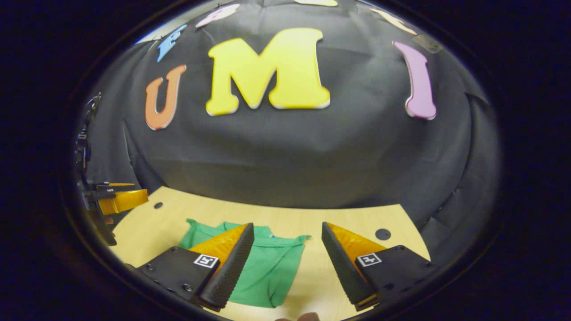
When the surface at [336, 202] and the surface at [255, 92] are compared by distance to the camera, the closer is the surface at [255, 92].
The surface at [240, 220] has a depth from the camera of 40.2 cm.
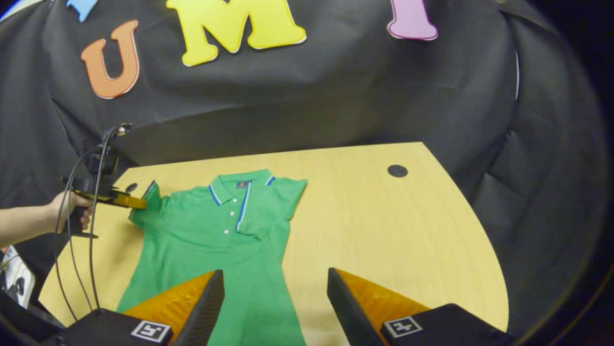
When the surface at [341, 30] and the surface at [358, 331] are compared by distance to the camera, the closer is the surface at [358, 331].
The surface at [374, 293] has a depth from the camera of 10.9 cm.
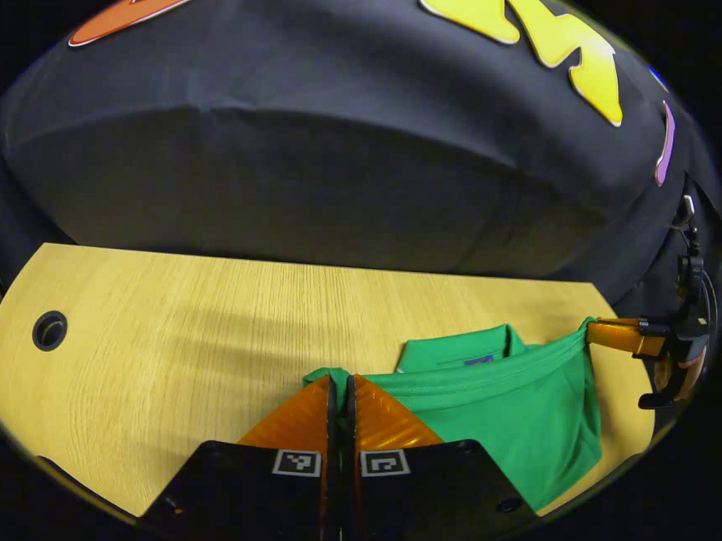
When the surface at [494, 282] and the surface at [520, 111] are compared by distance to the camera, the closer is the surface at [520, 111].
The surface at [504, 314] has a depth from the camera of 30.3 cm.
